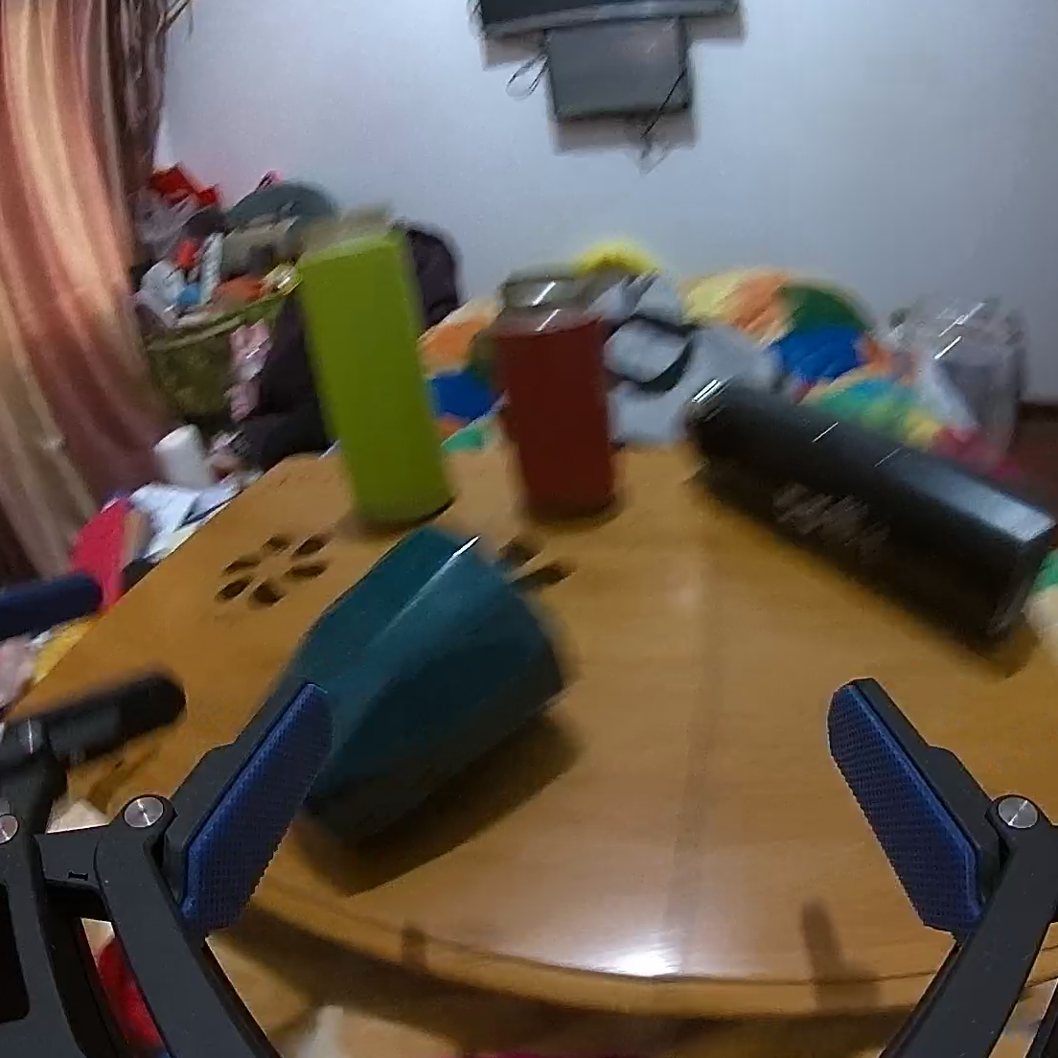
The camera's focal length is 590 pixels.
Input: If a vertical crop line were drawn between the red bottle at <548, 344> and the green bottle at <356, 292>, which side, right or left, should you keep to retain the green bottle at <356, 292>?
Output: left
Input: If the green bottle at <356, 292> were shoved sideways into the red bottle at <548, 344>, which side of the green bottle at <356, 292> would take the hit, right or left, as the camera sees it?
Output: right
